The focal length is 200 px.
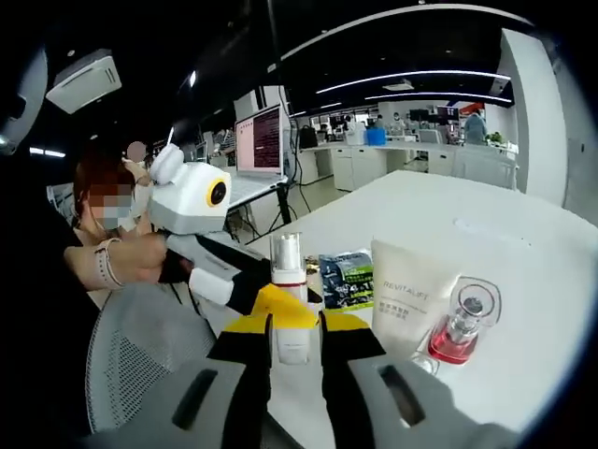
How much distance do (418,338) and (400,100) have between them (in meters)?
5.80

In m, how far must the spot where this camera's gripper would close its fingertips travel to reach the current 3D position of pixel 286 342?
0.05

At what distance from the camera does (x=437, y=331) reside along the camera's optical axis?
0.302ft

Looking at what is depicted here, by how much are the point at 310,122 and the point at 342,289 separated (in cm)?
514.2

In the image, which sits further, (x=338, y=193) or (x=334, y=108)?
(x=334, y=108)

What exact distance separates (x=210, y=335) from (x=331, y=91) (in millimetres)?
5615

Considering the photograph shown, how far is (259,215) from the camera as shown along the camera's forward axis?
6.980 feet

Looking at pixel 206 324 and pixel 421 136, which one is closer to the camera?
pixel 206 324

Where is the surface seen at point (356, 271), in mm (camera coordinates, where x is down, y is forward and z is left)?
(92, 356, -113)

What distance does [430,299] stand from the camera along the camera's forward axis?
0.299 feet

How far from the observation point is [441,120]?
9.977ft

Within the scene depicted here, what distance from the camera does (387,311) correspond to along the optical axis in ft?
0.38

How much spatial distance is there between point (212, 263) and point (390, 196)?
688 mm

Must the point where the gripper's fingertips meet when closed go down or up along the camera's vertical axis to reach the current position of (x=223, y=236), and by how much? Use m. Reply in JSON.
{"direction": "up", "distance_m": 0.042}

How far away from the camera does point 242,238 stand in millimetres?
2015

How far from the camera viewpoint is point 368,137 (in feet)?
8.24

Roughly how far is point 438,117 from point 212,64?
4.71 meters

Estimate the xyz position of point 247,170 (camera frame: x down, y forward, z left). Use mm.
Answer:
(-207, 732, 196)

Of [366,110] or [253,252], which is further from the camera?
[366,110]

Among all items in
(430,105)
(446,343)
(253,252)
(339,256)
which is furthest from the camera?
(430,105)

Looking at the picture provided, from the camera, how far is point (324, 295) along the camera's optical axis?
0.32 meters

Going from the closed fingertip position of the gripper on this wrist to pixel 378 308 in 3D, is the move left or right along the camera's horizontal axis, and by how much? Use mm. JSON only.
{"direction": "right", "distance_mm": 47}

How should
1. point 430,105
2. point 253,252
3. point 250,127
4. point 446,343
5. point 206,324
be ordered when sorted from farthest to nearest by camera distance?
point 430,105, point 250,127, point 206,324, point 253,252, point 446,343

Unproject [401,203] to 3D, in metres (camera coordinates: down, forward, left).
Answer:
(-0.069, 0.602, -0.354)

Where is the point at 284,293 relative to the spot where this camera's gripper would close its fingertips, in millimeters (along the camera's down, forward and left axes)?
(-4, 12, 21)

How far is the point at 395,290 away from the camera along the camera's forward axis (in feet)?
0.36

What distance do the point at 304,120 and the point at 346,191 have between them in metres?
2.82
